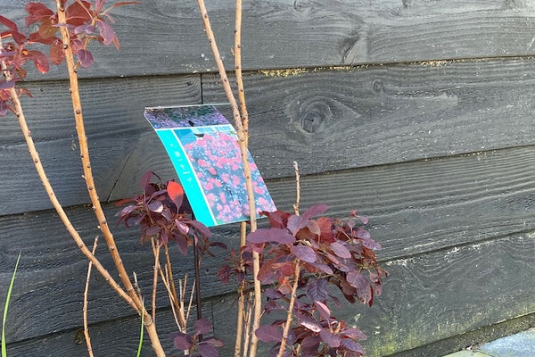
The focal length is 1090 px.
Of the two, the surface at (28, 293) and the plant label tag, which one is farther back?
The surface at (28, 293) is deeper.

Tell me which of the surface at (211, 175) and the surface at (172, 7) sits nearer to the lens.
The surface at (211, 175) is in front.

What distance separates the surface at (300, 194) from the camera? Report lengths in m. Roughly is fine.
About 1.6 m.

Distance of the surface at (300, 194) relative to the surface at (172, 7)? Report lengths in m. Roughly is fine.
The distance is about 0.4 m.

